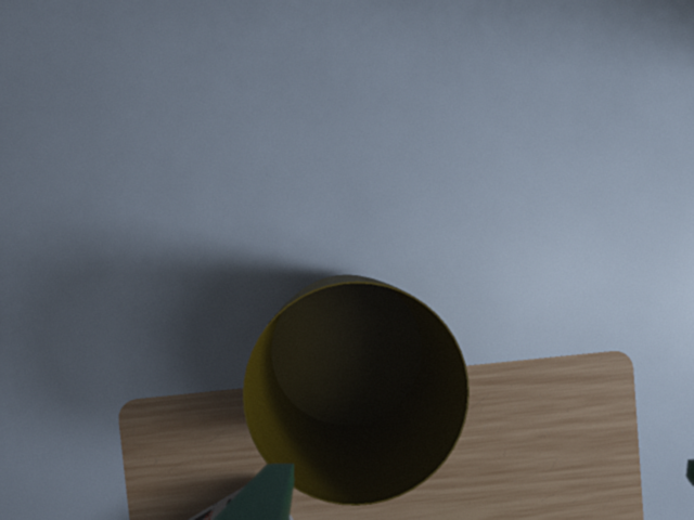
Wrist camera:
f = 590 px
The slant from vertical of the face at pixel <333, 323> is 90°.
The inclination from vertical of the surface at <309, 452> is 2°.
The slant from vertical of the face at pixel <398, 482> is 1°.
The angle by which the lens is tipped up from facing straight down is 4°.
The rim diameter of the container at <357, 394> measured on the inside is 13 cm.
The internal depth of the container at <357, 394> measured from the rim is 13 cm.
